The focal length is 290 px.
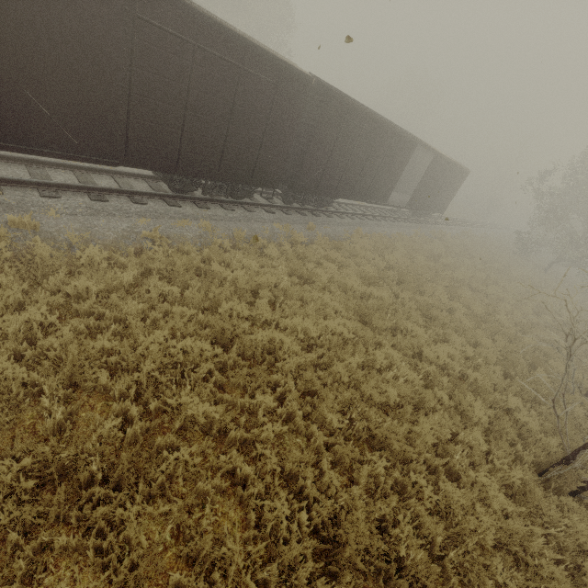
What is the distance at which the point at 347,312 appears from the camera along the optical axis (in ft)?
28.3

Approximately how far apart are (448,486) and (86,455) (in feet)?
17.7

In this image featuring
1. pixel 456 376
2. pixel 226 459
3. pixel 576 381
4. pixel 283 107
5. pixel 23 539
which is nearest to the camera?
pixel 23 539

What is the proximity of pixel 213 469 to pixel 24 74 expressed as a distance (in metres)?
7.76

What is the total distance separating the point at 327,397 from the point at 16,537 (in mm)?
4252

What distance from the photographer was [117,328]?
5098 mm

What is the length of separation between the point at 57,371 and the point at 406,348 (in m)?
7.67

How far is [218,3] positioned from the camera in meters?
24.3

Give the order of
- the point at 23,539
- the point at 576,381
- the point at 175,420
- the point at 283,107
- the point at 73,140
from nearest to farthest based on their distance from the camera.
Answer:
the point at 23,539, the point at 175,420, the point at 73,140, the point at 283,107, the point at 576,381

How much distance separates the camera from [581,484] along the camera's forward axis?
6.00 meters

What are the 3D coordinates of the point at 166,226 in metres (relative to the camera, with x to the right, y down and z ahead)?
(-3.67, -1.95, 8.47)

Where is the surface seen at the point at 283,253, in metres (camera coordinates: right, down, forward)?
(-0.39, -1.50, 10.80)

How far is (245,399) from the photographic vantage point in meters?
5.00

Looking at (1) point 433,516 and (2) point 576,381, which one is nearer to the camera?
(1) point 433,516

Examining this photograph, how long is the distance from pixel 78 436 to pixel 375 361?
5.73 m

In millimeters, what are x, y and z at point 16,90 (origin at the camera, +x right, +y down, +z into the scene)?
(-5225, -3826, 5527)

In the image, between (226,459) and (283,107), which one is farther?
(283,107)

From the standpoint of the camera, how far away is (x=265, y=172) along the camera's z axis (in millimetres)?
10414

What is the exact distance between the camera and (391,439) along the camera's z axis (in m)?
5.13

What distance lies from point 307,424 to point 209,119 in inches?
320

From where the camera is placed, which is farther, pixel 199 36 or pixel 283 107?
pixel 283 107

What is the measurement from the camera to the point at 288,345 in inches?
253

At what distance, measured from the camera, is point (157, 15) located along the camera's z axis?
6.18 metres
